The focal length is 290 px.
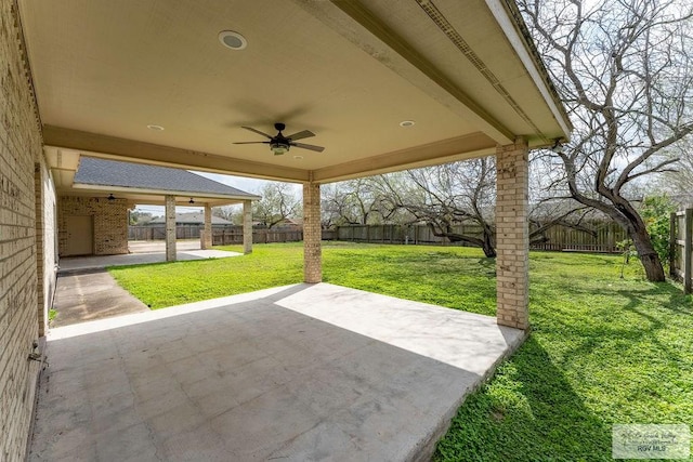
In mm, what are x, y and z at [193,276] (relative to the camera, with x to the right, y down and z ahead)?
(-4320, 1282, 8117)

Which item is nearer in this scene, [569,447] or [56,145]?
[569,447]

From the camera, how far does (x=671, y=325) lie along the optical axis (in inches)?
161

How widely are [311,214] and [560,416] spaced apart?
5.87 m

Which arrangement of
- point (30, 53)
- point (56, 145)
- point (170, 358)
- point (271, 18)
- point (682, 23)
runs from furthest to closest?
1. point (682, 23)
2. point (56, 145)
3. point (170, 358)
4. point (30, 53)
5. point (271, 18)

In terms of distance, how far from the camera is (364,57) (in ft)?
7.48

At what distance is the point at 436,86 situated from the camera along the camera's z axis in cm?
230

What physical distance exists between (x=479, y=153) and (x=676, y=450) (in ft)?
11.8

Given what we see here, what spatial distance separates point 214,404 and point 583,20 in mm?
8394

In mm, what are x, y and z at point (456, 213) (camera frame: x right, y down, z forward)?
(3973, -626, 10406)

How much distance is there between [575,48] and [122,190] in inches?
551

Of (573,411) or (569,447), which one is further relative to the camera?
(573,411)

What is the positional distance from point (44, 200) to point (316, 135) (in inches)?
158

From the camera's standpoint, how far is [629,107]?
19.6ft

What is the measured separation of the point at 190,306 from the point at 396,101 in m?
4.80

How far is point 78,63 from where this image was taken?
92.1 inches

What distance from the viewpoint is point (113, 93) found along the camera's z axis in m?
2.85

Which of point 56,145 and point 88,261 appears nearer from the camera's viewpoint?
point 56,145

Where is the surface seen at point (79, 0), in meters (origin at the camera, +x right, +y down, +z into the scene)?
(-1.58, -1.36, 1.70)

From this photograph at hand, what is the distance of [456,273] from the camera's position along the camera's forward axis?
27.1 feet

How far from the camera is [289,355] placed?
328cm

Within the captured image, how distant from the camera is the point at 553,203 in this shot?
32.1ft

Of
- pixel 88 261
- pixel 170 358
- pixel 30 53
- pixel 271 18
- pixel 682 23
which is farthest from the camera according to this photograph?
pixel 88 261
